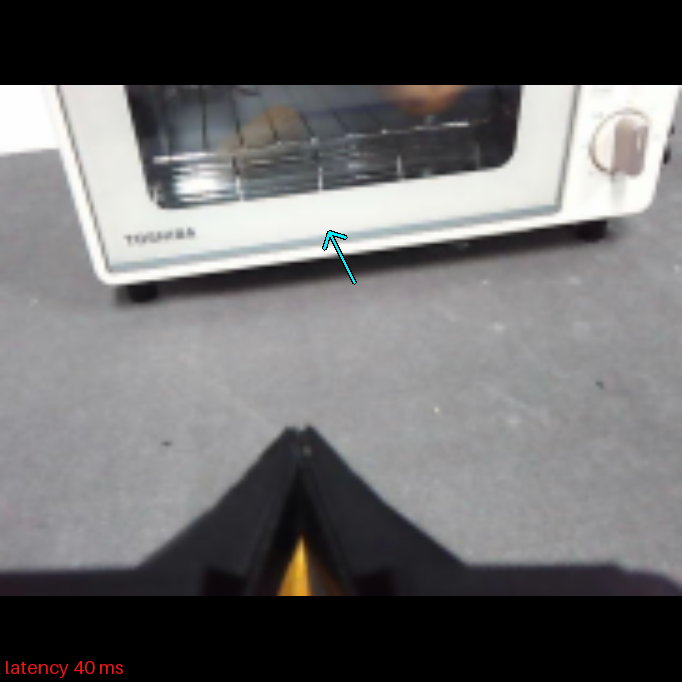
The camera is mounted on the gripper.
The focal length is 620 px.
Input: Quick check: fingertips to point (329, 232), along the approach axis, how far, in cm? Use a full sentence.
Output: Only counting the approach direction, point (329, 232) is forward of the fingertip plane by 28.5 cm.
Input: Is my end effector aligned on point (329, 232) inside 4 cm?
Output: yes
